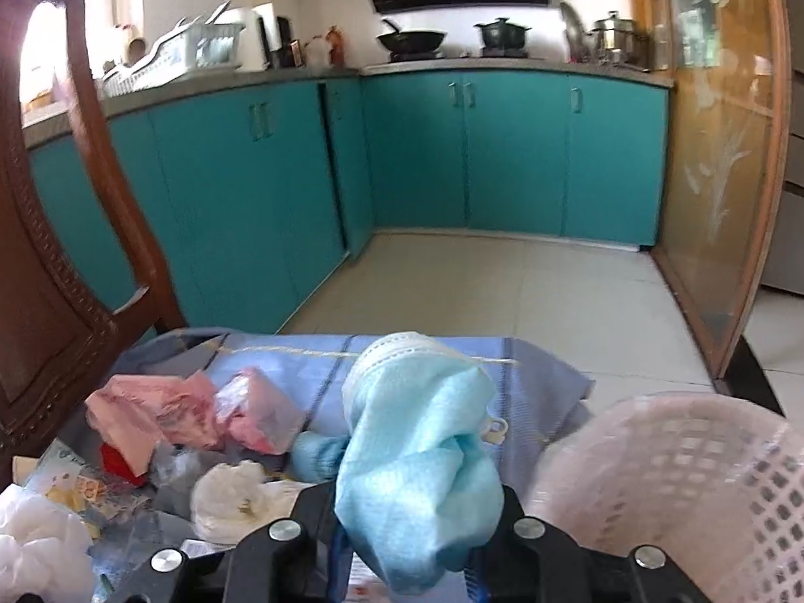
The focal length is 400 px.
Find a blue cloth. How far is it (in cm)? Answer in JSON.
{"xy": [420, 487], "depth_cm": 7.5}
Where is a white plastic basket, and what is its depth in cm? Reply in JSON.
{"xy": [707, 478], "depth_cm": 25.2}
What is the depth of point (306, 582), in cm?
6.7
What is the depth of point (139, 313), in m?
0.380
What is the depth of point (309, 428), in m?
0.332
